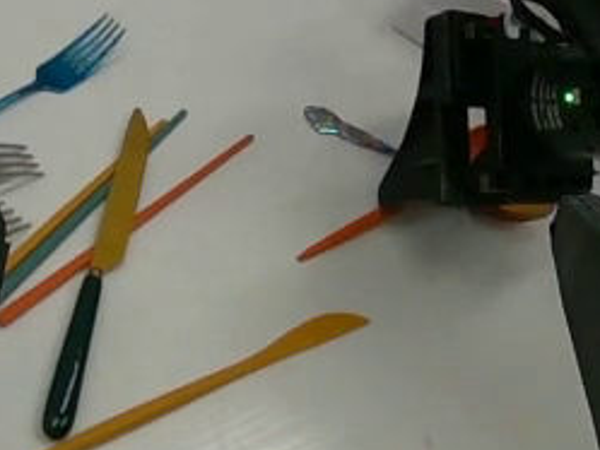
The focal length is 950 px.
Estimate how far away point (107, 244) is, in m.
0.48
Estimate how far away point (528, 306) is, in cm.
55.2
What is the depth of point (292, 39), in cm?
63.1
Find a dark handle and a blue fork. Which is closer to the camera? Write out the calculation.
Dark handle: pixel (61, 403), depth ≈ 41.5 cm
Blue fork: pixel (90, 49), depth ≈ 56.0 cm
Compare the depths: 41.5 < 56.0
Closer to the camera: dark handle
